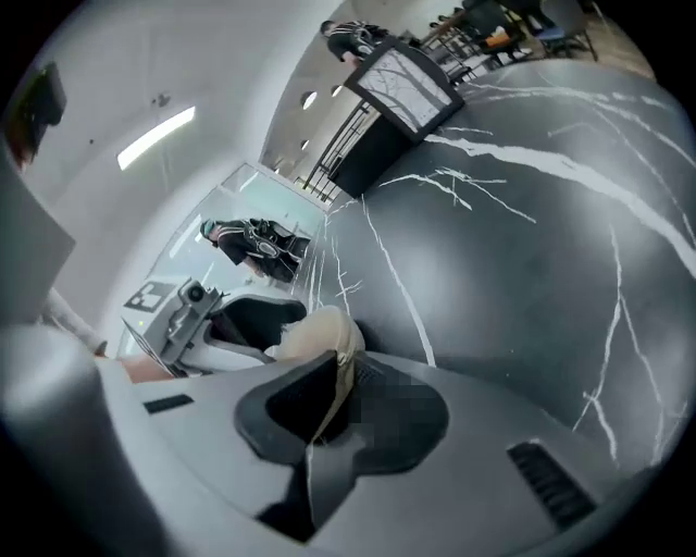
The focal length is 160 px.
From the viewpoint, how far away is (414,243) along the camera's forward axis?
13.9 cm

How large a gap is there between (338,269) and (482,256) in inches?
7.78

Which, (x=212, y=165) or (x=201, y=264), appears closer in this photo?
(x=201, y=264)

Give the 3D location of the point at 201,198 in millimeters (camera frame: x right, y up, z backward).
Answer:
(-2484, 1253, -2144)

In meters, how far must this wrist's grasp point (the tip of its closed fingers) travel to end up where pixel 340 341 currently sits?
0.017

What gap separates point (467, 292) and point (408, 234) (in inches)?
3.31

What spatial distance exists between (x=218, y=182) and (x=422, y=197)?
3.674 metres

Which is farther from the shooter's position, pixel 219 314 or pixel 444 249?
pixel 219 314

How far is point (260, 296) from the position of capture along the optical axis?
0.521 feet

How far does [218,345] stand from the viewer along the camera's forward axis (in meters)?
0.106

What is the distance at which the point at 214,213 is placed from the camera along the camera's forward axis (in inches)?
89.11

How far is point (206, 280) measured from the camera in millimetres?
1900

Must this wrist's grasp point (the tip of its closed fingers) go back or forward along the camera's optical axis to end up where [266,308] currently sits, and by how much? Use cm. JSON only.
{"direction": "forward", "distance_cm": 5.2}

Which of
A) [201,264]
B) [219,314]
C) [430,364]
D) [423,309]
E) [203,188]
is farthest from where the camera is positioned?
[203,188]

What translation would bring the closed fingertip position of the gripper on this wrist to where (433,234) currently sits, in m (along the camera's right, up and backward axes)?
(0.079, 0.083, -0.018)

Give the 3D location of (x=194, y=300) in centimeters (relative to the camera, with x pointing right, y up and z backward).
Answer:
(-15.8, -3.1, -13.4)

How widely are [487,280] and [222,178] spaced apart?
3812 mm

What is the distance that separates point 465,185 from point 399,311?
0.395ft

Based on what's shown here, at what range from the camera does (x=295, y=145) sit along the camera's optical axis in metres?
3.210

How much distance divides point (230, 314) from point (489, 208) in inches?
9.99

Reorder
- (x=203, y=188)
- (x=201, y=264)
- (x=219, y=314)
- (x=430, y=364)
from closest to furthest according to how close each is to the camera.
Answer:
(x=430, y=364) → (x=219, y=314) → (x=201, y=264) → (x=203, y=188)

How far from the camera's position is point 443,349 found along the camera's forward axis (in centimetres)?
8.0

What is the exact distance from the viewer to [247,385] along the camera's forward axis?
53 millimetres

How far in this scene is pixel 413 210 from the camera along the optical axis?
0.160 m

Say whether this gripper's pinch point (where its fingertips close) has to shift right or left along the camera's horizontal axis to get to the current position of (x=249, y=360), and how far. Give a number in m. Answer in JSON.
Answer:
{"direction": "left", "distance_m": 0.058}

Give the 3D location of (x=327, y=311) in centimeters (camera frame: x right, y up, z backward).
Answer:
(-1.6, -3.6, -14.2)

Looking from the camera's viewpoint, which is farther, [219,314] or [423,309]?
[219,314]
